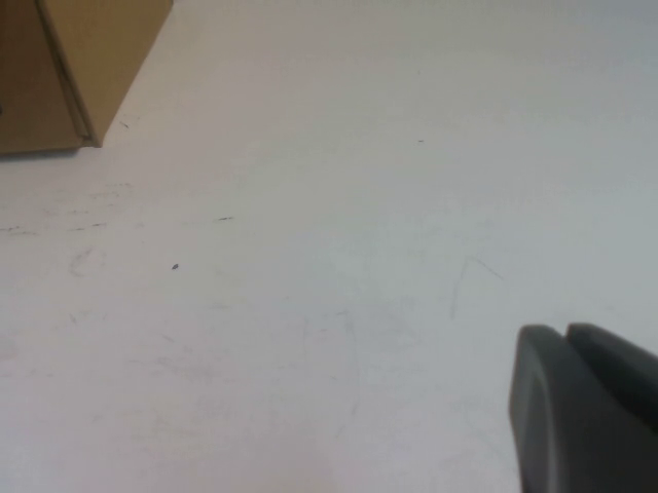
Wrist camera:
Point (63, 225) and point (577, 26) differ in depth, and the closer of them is point (63, 225).
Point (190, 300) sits 31.2 centimetres from the camera.
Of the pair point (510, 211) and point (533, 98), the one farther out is point (533, 98).
